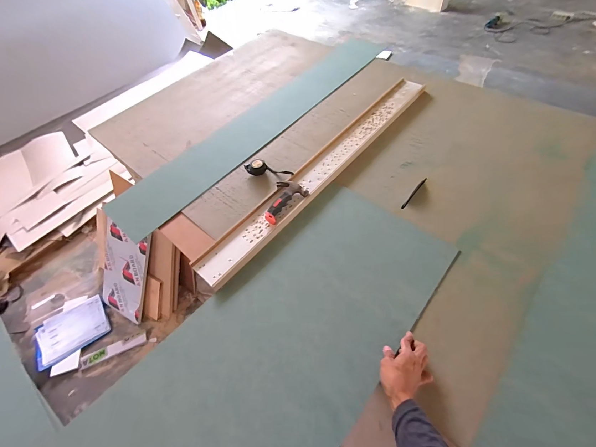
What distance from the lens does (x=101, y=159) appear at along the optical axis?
1.976 metres

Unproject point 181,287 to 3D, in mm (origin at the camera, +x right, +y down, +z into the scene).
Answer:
(-642, 354, 1497)

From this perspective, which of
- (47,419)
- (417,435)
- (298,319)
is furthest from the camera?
(47,419)

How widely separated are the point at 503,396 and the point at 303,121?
1045 mm

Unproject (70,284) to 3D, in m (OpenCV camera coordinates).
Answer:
(-1.383, 0.372, 1.646)

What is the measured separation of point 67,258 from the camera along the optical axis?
175.8 cm

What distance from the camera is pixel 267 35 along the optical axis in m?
1.593

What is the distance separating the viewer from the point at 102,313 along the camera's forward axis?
1514mm

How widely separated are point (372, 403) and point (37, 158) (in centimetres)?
278.2

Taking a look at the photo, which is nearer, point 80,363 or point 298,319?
point 298,319

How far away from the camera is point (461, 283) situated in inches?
27.22

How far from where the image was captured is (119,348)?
4.613ft

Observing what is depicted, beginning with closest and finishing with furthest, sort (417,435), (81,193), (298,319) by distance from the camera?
(417,435)
(298,319)
(81,193)

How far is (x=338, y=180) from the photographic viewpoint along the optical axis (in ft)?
2.930

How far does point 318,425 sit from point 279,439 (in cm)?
7.7

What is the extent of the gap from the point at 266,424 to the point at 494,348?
520 millimetres

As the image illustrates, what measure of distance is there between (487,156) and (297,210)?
678mm

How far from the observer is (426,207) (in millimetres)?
822

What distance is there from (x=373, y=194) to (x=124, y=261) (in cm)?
133.5

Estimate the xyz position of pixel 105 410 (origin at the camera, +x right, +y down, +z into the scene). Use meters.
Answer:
(-0.392, 0.381, 0.551)

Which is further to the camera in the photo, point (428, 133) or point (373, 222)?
point (428, 133)

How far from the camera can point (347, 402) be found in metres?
0.543
